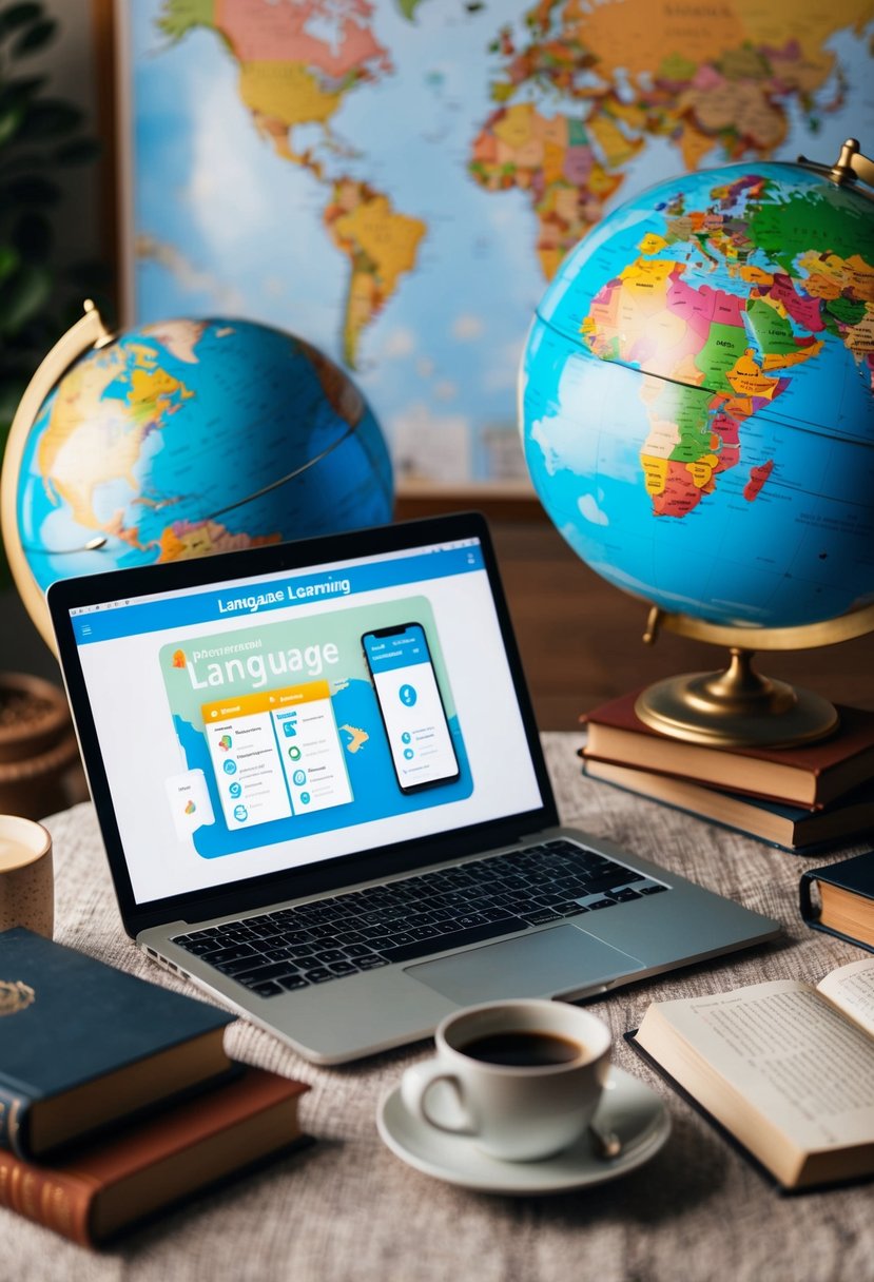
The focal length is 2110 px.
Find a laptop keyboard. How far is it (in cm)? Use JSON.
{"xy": [415, 915], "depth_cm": 112.2}
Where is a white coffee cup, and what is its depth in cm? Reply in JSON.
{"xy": [515, 1075], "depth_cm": 88.3}
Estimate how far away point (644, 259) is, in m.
1.238
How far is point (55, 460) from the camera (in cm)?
129.1
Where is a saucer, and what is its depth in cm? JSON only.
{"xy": [543, 1173], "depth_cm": 90.2}
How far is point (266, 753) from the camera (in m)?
1.144
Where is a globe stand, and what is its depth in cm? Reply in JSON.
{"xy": [735, 707], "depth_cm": 132.4}
